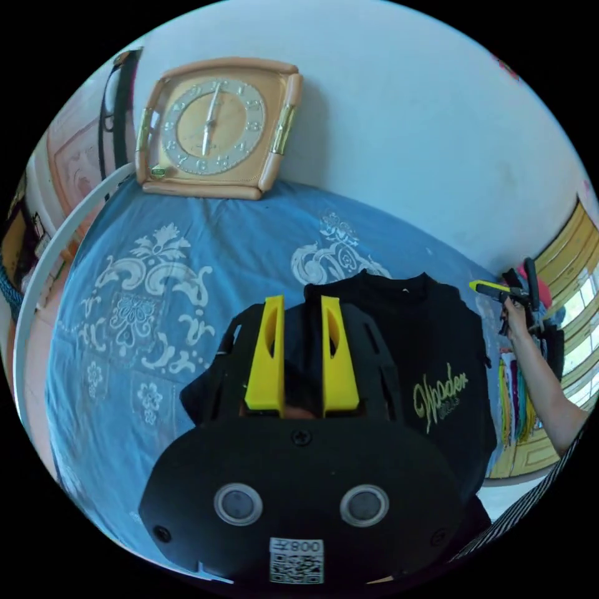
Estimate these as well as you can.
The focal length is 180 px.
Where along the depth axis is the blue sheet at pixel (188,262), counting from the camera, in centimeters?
About 30.5 centimeters
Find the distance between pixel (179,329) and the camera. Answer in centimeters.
About 25.0 centimeters
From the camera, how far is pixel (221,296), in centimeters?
About 29.8 centimeters
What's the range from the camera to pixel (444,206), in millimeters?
About 576 millimeters
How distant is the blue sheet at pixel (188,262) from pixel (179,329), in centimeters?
About 14.1 centimeters
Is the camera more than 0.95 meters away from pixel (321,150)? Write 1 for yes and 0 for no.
0
